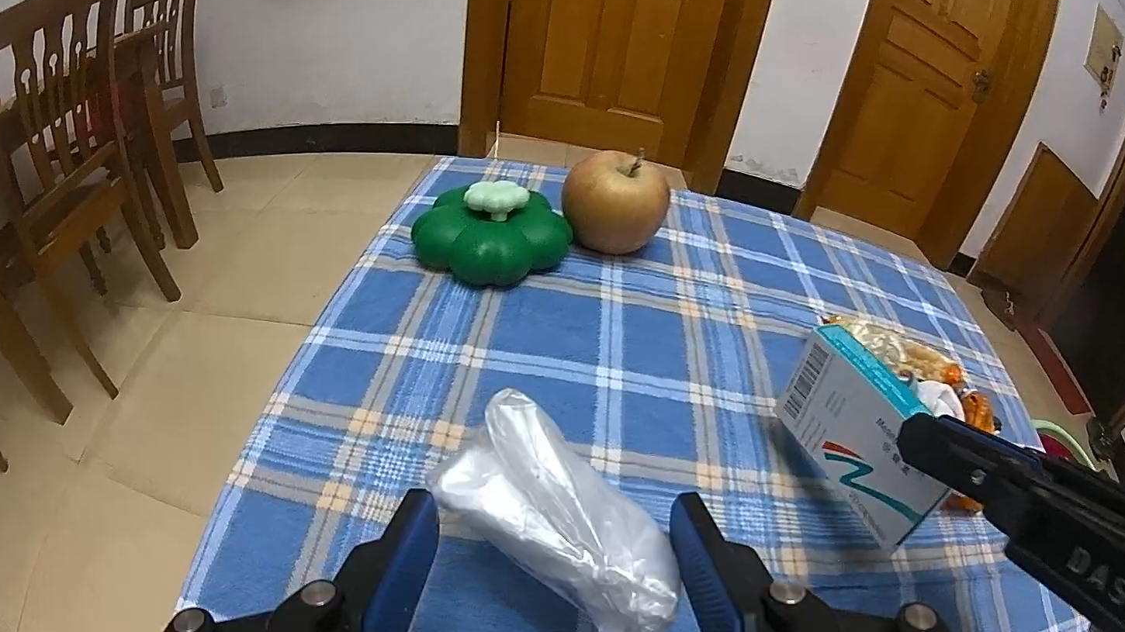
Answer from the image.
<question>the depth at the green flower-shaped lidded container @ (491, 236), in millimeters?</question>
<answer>It's roughly 257 mm from the lens.</answer>
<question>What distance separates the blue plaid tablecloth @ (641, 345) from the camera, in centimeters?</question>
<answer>Maybe 24.9 cm.</answer>
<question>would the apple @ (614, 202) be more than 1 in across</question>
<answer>yes</answer>
